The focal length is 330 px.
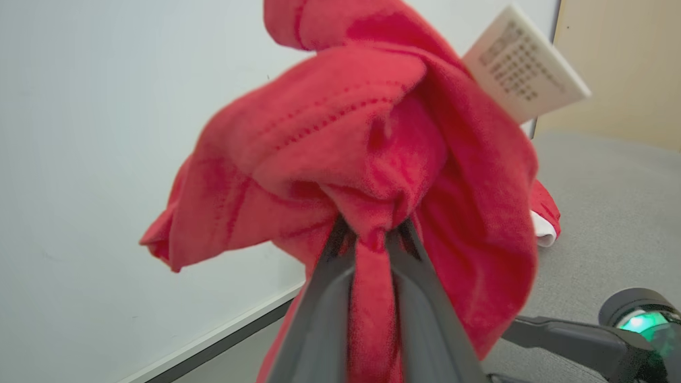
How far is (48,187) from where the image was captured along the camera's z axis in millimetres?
496

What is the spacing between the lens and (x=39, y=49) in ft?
1.45

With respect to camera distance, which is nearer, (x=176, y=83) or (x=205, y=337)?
(x=176, y=83)

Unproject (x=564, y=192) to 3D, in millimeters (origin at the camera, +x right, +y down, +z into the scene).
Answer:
(472, 2, 652)

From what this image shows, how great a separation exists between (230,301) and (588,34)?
57.92 inches

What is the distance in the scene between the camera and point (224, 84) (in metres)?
0.61

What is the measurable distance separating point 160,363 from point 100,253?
0.28m

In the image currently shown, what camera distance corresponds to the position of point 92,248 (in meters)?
0.56

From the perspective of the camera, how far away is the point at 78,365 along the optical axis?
1.961 feet

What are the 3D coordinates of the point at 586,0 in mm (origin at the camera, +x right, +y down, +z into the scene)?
(889, -694, 1078)

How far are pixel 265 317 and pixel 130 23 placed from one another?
0.67 metres

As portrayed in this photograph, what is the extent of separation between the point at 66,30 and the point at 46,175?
0.679 ft

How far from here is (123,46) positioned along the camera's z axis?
0.50 meters

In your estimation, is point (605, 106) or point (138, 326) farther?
point (605, 106)

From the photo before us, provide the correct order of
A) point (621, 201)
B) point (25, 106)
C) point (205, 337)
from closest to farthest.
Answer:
point (25, 106)
point (621, 201)
point (205, 337)

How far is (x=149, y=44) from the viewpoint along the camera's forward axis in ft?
1.70

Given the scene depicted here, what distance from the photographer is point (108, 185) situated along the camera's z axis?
545 mm

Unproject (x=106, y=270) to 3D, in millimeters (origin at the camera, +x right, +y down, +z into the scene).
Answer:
(-400, 136, 581)

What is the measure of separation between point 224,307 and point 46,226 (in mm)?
376

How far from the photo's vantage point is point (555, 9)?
1233 mm

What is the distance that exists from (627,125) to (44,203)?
1661 millimetres

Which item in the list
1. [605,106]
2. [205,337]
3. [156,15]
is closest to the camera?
[156,15]
